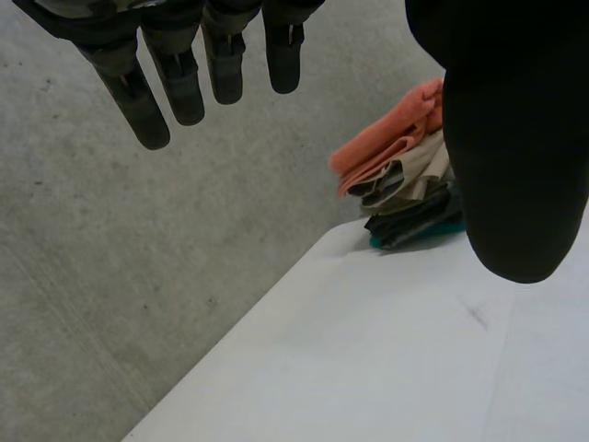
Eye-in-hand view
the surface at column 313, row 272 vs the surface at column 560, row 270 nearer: the surface at column 560, row 270
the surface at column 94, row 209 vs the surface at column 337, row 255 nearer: the surface at column 94, row 209
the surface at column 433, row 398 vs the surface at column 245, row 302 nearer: the surface at column 433, row 398
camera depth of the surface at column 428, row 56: 1.85 m
